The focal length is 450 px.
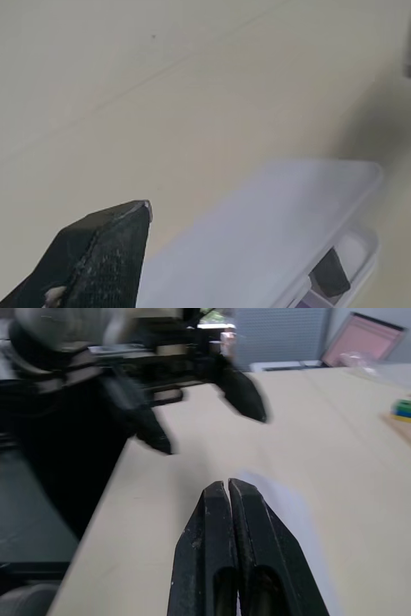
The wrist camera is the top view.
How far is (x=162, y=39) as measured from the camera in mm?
458

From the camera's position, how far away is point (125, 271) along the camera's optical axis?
8.7 centimetres

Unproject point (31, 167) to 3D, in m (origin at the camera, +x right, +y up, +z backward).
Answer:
(-0.116, -0.009, -0.317)

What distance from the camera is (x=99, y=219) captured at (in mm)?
86

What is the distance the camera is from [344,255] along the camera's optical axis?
254 millimetres

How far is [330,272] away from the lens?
23.8 centimetres

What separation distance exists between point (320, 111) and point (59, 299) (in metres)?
0.329

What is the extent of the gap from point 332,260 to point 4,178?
21.6cm

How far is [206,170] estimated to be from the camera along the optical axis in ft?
1.019

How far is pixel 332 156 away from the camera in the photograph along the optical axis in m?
0.322

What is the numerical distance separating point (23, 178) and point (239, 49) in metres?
0.237

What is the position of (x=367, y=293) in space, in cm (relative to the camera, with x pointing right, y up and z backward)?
(9.2, -8.0, -24.2)

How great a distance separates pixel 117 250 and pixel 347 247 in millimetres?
206

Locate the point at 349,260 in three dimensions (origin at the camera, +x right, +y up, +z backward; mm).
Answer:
(85, -63, -253)

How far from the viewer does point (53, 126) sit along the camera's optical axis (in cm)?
35.1

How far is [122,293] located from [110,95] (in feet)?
1.031

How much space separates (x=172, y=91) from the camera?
39.1 cm
